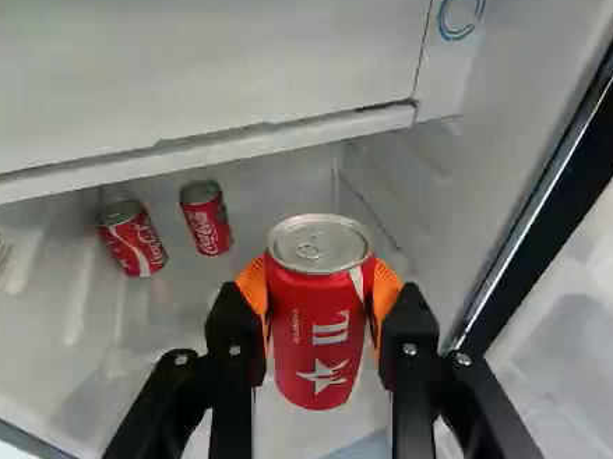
breadth of the red metal can at pixel 203,205 ... 5.2 centimeters
the red metal can at pixel 203,205 span ... 10.5 centimeters
closer to camera (the red metal can at pixel 203,205 vs the red drink can at pixel 321,261) ... the red drink can
depth reading for the fridge ... 27.1 centimeters
